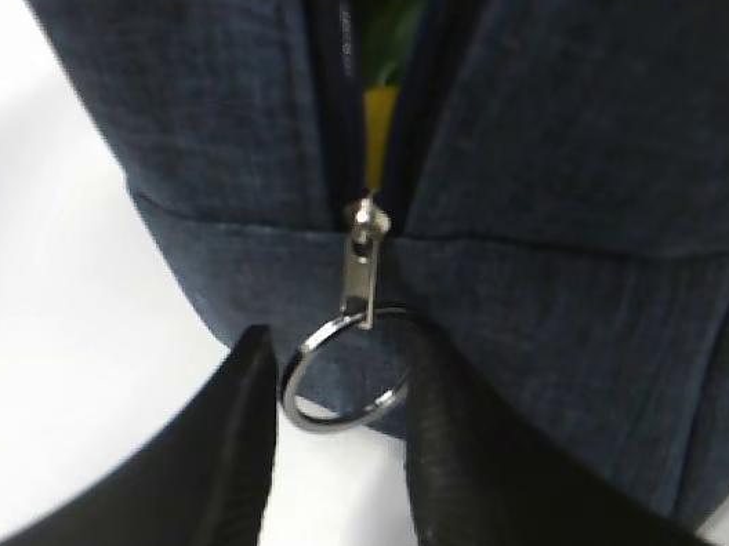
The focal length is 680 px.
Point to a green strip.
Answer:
(395, 6)

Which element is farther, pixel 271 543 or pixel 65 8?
pixel 271 543

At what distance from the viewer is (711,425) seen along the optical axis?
12.5 centimetres

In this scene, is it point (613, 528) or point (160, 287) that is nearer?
point (613, 528)

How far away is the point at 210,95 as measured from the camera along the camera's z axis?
0.289ft

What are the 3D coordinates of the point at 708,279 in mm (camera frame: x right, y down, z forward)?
(50, 1, 101)

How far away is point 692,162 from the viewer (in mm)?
78

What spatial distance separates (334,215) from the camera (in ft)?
0.336

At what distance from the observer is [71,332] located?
215 mm

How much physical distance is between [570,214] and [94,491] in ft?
0.216

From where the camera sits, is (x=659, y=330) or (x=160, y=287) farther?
(x=160, y=287)

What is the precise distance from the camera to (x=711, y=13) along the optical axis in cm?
6.1

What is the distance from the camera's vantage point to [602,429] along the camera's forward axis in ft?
0.430

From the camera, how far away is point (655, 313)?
4.18 inches

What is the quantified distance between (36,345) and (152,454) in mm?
156

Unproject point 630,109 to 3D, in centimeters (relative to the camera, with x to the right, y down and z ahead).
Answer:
(2.8, -1.7, 7.3)

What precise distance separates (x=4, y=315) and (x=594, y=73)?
0.213 metres

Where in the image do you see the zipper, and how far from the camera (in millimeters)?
(366, 255), 106 millimeters

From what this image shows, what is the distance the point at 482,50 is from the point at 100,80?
5.2cm
